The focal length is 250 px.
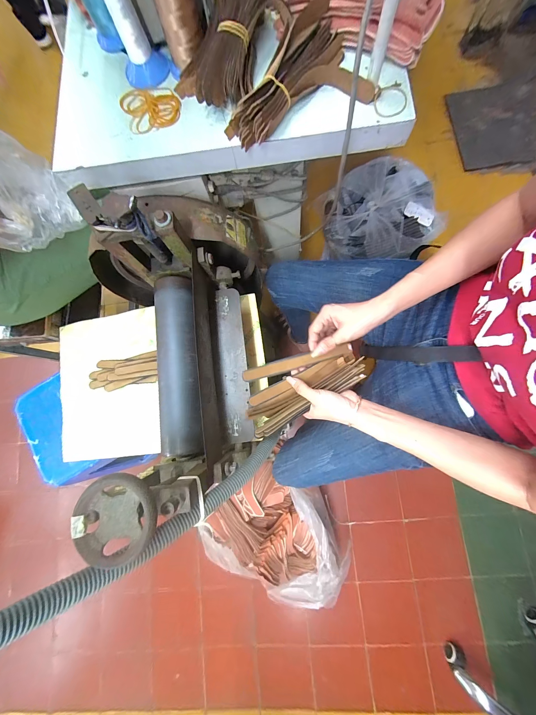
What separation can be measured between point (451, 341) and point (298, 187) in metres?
0.46

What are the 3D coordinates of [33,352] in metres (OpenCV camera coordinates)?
(-0.781, -0.018, 0.830)

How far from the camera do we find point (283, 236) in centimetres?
71.1

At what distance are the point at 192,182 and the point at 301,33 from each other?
0.770ft

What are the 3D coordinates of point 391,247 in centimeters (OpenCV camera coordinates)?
(41.6, -37.0, 84.2)

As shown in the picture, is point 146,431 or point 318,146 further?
point 146,431

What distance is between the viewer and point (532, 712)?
72.6 cm

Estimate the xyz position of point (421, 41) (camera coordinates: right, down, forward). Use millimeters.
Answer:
(212, -435, 343)

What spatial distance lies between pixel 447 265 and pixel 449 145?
1315mm

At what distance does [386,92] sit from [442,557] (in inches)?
53.29

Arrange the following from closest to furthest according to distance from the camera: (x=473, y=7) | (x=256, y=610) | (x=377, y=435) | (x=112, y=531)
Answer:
(x=112, y=531) → (x=377, y=435) → (x=256, y=610) → (x=473, y=7)

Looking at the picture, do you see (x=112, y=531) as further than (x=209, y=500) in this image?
No

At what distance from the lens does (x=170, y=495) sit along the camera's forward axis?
285 millimetres

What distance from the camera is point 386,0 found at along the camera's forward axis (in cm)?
26.0

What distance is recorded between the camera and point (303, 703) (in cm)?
85.3

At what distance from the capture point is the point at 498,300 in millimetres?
257

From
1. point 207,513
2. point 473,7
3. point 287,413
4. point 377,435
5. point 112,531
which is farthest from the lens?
point 473,7

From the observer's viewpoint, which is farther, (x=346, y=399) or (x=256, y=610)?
(x=256, y=610)

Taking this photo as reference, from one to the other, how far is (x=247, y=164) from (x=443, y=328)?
396 millimetres

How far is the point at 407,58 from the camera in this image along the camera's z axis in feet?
1.14

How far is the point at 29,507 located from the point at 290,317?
1.29 metres

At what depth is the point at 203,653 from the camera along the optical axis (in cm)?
89.7

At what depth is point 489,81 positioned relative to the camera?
1325 millimetres
